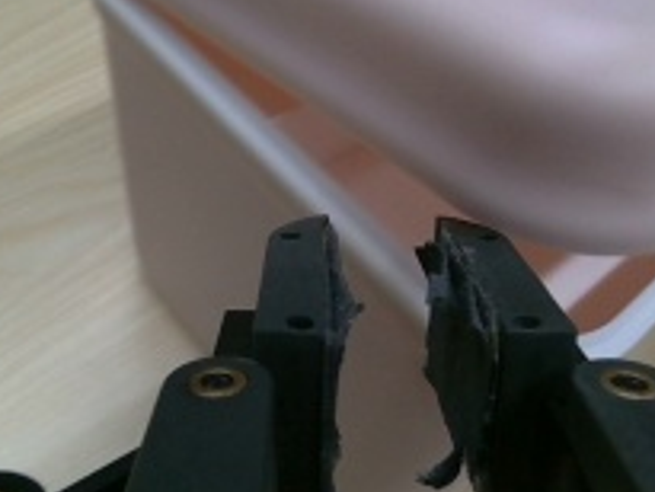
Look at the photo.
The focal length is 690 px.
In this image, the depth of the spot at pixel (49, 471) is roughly 21.8 cm.
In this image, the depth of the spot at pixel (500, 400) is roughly 7.6 cm.
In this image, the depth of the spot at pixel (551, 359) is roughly 7.6 cm.
